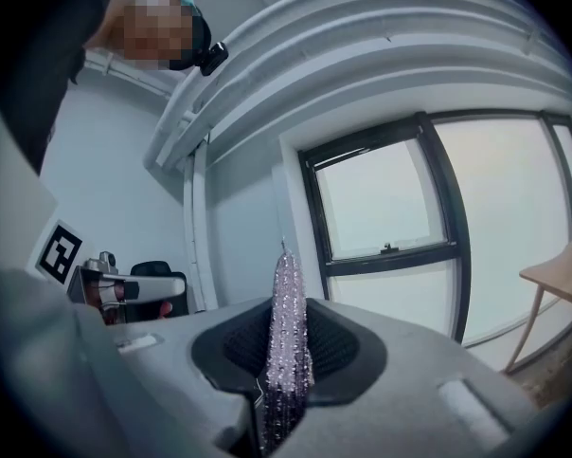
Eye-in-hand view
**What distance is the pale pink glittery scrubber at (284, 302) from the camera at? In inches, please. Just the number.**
3.5

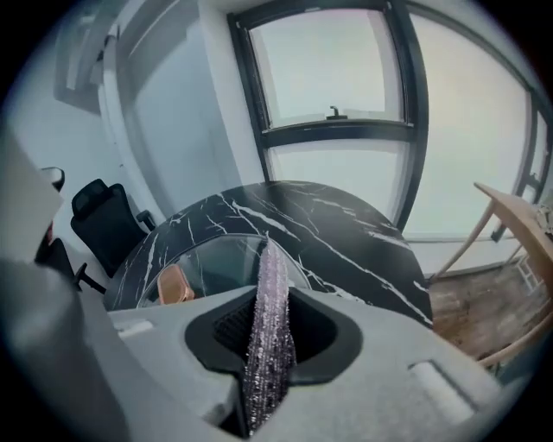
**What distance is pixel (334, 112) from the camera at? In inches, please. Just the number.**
21.8

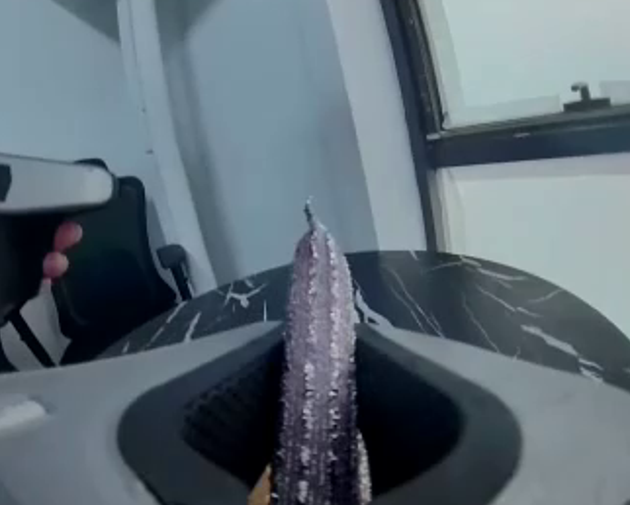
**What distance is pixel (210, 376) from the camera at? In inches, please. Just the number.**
3.0

